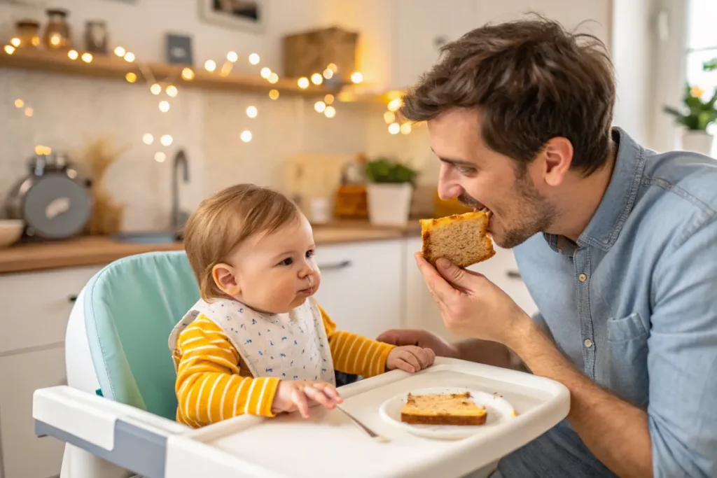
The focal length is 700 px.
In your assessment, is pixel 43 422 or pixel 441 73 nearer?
pixel 43 422

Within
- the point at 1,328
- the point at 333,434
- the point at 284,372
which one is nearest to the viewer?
the point at 333,434

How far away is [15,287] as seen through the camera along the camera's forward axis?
2004 millimetres

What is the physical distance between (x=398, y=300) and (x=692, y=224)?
2105 mm

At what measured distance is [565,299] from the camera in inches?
56.5

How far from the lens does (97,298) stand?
4.12 ft

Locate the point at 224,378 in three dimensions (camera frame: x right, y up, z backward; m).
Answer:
(-0.20, -0.21, -1.05)

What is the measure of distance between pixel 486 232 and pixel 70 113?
200 cm

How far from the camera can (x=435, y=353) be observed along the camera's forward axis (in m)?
1.50

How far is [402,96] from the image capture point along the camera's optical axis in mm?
1470

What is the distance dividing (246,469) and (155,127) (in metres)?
2.47

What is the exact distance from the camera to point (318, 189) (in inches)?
142

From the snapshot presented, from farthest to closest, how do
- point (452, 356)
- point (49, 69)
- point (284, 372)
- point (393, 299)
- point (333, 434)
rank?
point (393, 299), point (49, 69), point (452, 356), point (284, 372), point (333, 434)

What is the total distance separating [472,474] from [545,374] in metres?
0.28

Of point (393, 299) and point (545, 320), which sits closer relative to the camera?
point (545, 320)

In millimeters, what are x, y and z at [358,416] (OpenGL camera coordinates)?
(-1, -256, -1009)

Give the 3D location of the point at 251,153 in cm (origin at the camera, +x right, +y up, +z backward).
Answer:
(-52, 42, -340)

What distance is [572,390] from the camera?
1.16 m

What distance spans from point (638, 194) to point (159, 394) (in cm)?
96

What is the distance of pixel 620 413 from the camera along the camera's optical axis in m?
1.14

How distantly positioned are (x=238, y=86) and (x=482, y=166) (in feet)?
6.99

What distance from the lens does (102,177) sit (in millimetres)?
2785

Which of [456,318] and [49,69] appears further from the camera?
[49,69]
